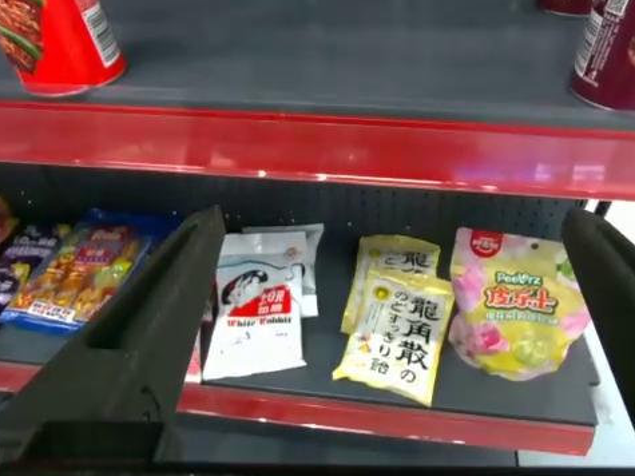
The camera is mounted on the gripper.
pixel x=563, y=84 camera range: 0.267 m
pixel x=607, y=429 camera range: 1.000 m
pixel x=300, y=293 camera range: 0.654 m
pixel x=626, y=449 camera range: 0.970 m
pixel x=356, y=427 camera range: 0.592 m
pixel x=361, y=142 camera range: 0.261 m
